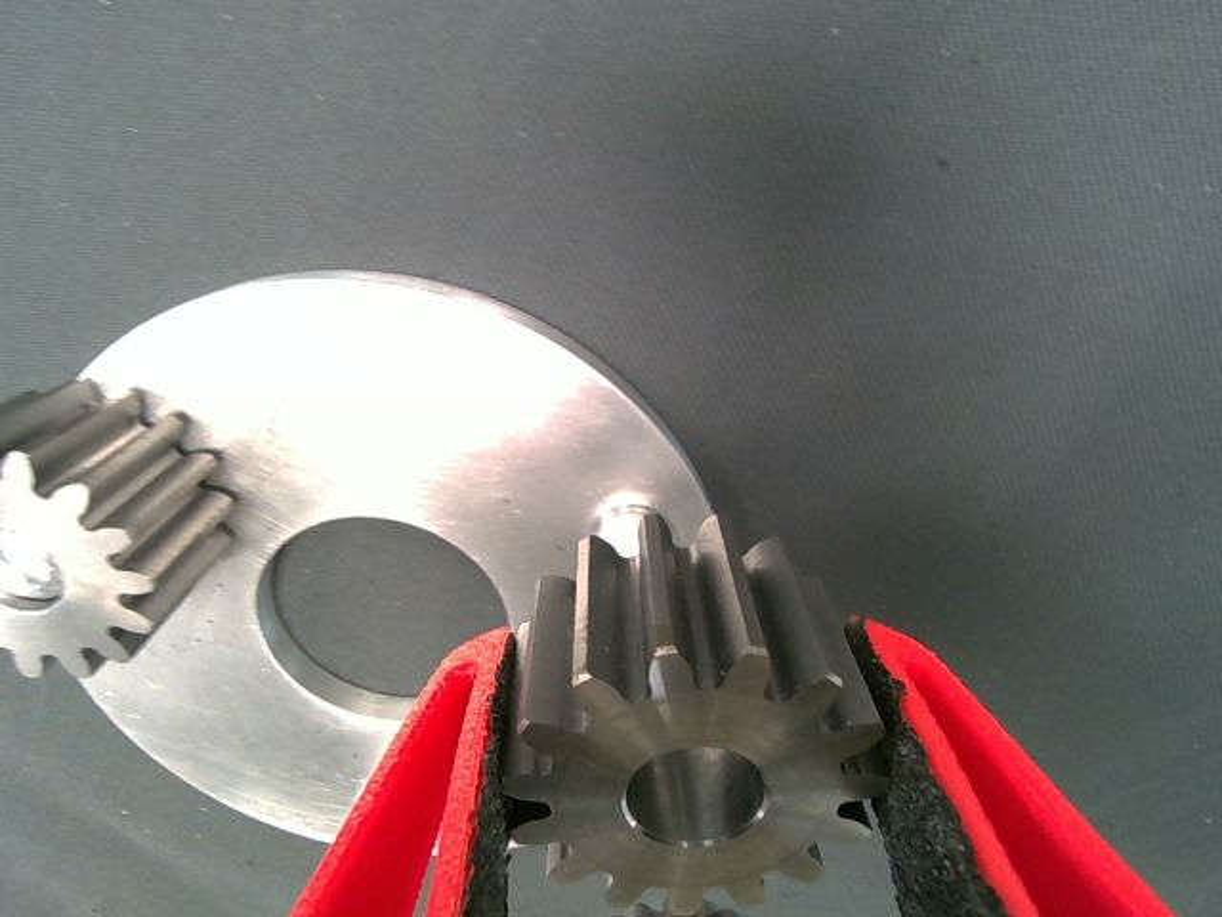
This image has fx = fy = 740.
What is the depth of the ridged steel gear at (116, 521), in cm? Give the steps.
Real size ~ 4.1 cm
Endpoints: (116, 400), (116, 660)
Size in pixels = 660 - 400 = 260 px
Depth = focal length * real size / size in pixels = 740 * 4.1 / 260 = 11.7 cm
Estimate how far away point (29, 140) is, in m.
0.112
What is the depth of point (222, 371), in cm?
12.0
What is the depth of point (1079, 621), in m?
0.151
